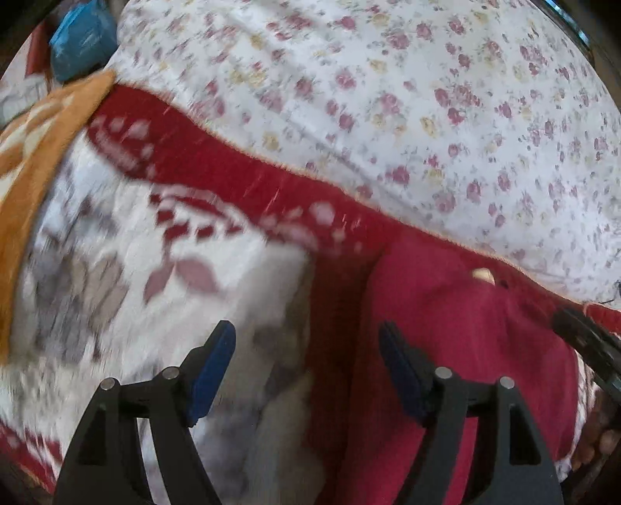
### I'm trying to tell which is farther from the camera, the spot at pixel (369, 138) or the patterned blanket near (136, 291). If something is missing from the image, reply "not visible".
the spot at pixel (369, 138)

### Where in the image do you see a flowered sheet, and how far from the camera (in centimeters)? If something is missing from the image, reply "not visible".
(427, 97), 22.7 cm

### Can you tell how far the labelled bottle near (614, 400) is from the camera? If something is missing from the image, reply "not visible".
not visible

